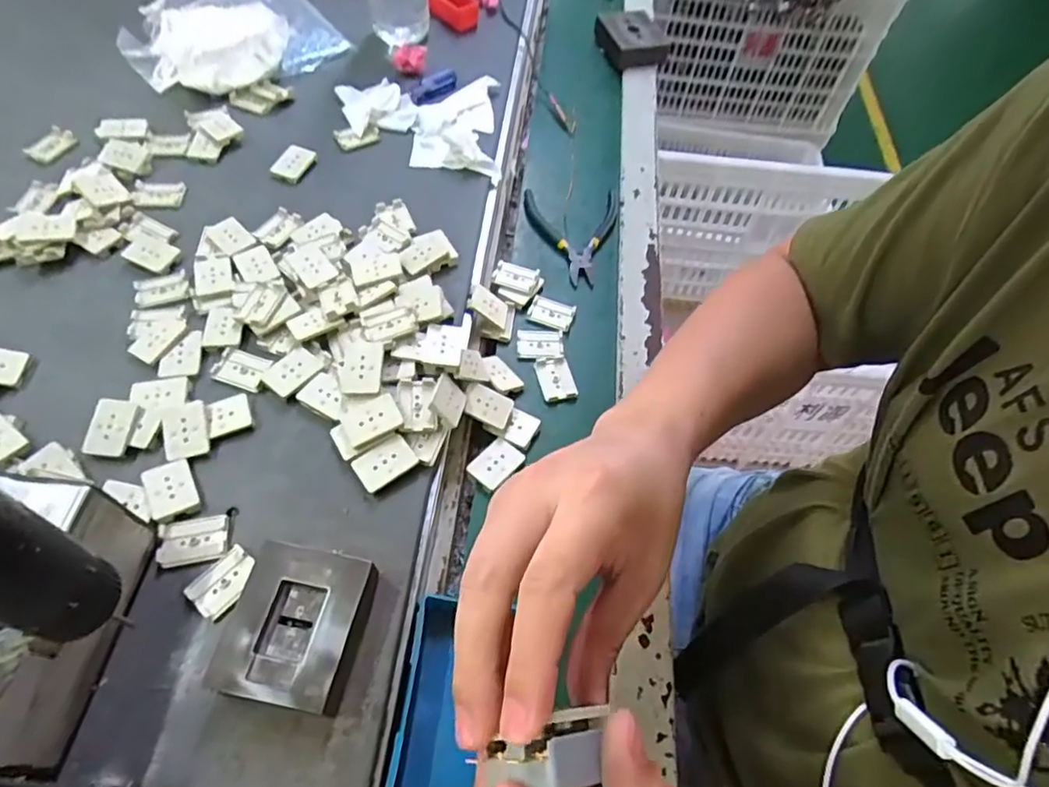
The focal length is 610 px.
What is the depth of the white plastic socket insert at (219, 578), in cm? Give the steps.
Edge pixels: (196, 608), (253, 557)
Actual size ≈ 4.5 cm
Apparent size = √((253 - 196)² + (608 - 557)²) = 76 px
Distance = focal length · actual size / apparent size = 610 · 4.5 / 76 = 36.1 cm
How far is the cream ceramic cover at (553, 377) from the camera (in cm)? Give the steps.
Edge pixels: (548, 358), (562, 401)
Actual size ≈ 3.7 cm
Apparent size = √((562 - 548)² + (401 - 358)²) = 45 px
Distance = focal length · actual size / apparent size = 610 · 3.7 / 45 = 50.2 cm
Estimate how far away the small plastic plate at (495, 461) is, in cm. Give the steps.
Edge pixels: (477, 481), (514, 446)
Actual size ≈ 3.7 cm
Apparent size = √((514 - 477)² + (481 - 446)²) = 51 px
Distance = focal length · actual size / apparent size = 610 · 3.7 / 51 = 44.3 cm
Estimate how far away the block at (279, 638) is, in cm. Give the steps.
Edge pixels: (324, 550), (262, 702)
Actual size ≈ 9.1 cm
Apparent size = √((324 - 262)² + (702 - 550)²) = 164 px
Distance = focal length · actual size / apparent size = 610 · 9.1 / 164 = 33.8 cm
